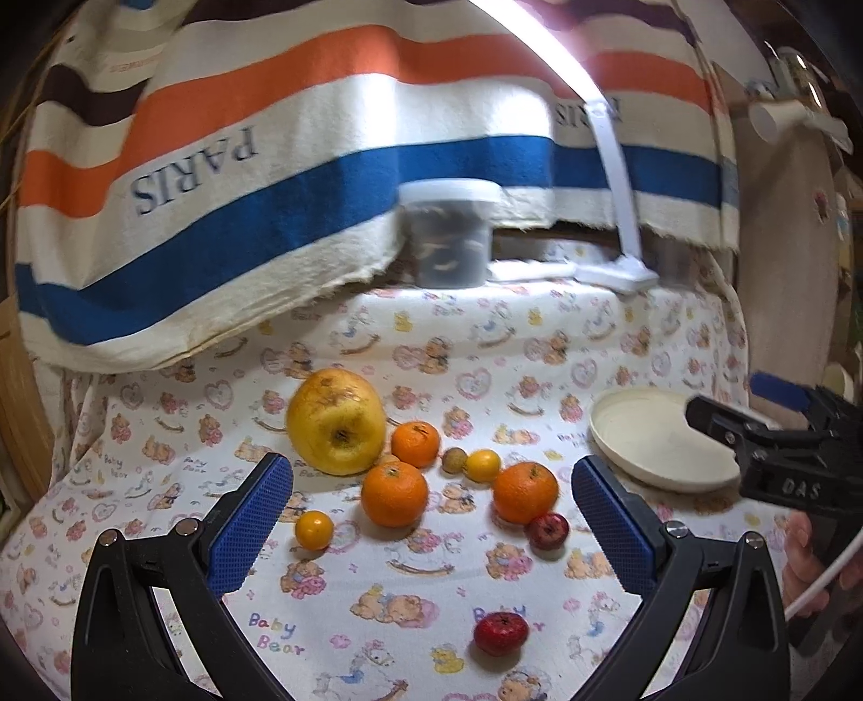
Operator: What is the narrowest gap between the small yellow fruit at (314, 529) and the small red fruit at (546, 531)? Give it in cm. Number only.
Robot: 13.1
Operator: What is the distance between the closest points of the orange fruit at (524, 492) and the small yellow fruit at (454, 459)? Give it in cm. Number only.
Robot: 5.2
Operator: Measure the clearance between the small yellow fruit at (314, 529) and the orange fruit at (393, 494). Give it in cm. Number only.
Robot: 2.4
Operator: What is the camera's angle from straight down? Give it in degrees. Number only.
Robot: 72
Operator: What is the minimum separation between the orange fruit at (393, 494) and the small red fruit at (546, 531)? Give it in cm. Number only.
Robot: 7.2
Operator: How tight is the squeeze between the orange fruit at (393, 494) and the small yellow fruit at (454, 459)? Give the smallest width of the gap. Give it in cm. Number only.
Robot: 4.9
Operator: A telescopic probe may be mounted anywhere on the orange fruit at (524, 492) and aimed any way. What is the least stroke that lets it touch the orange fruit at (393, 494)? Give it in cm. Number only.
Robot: 4.7
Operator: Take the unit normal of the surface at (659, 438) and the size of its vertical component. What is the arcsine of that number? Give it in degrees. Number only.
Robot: 87
